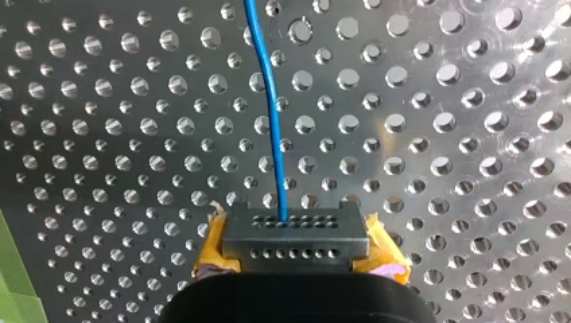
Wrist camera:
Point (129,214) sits 23cm from the camera.
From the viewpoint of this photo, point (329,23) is 17cm away.
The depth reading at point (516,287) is 20cm.
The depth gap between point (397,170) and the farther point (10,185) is 5cm.
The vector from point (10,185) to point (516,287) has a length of 28cm.
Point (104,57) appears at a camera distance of 19cm.
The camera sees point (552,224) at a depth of 18cm.
